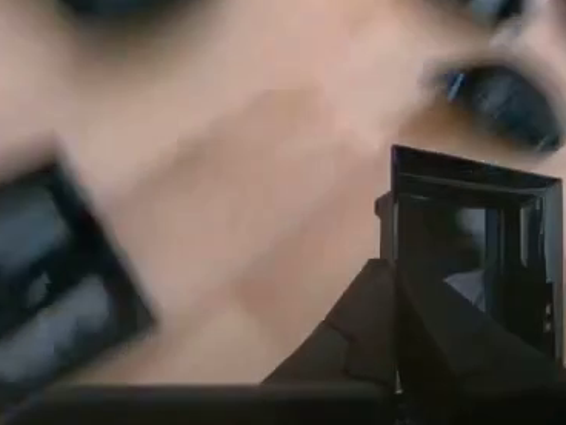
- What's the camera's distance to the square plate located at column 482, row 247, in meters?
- roughly 0.124 meters
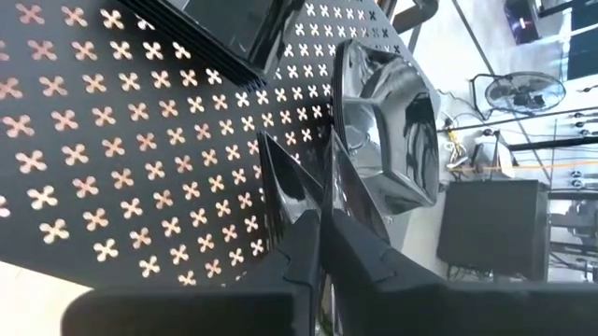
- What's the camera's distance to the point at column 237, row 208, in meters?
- roughly 0.136 meters
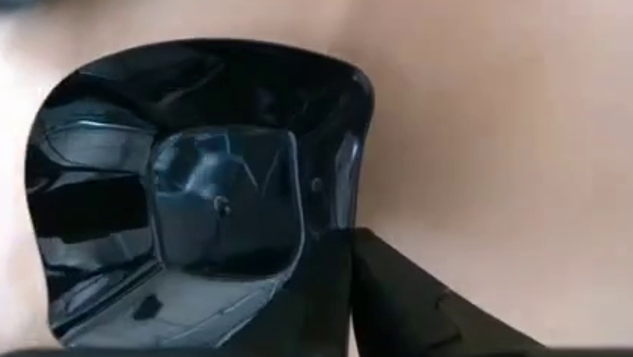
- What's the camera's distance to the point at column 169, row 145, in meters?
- roughly 0.118 meters
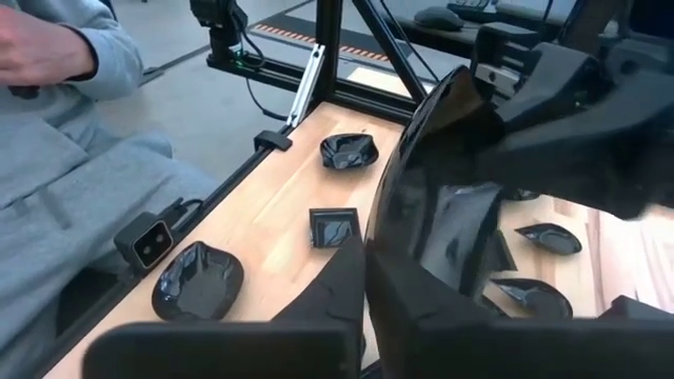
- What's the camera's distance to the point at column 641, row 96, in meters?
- roughly 0.130 meters
